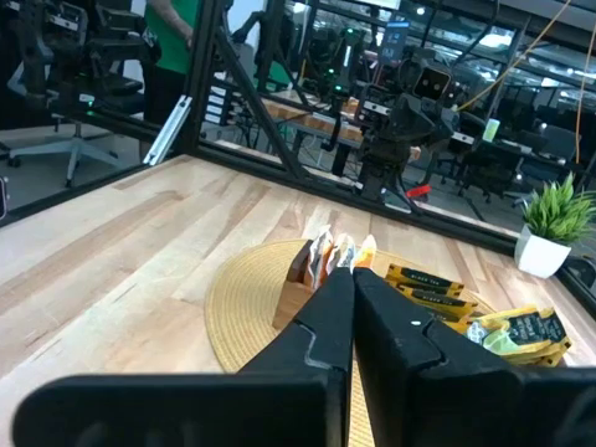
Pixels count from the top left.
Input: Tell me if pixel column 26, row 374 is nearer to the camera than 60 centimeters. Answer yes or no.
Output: Yes
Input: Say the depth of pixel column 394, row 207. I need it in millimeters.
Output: Approximately 748 millimeters
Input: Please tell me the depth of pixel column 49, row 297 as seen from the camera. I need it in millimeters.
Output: Approximately 340 millimeters
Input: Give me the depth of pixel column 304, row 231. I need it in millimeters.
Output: Approximately 595 millimeters
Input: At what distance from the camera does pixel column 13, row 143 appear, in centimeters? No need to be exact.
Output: Approximately 290 centimeters
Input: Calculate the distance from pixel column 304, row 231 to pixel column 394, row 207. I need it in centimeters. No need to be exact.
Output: Approximately 23 centimeters
